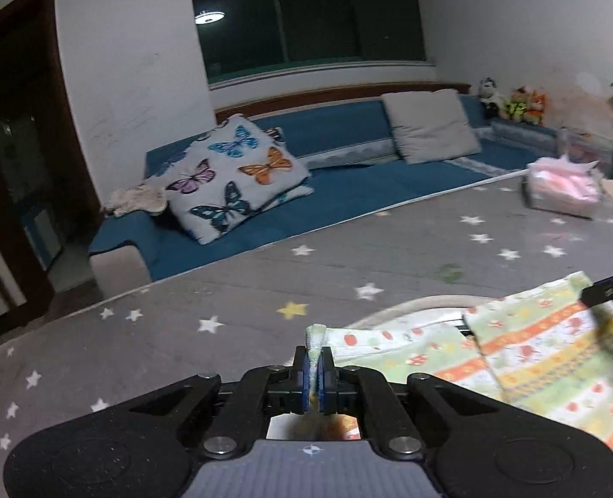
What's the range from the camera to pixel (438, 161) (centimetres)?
169.2 cm

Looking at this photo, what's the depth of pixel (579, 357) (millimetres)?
176 mm

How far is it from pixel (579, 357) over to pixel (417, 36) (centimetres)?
313.4 cm

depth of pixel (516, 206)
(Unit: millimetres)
416 mm

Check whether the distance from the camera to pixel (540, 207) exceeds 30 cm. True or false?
True

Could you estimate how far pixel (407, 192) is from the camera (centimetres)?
133.2 cm

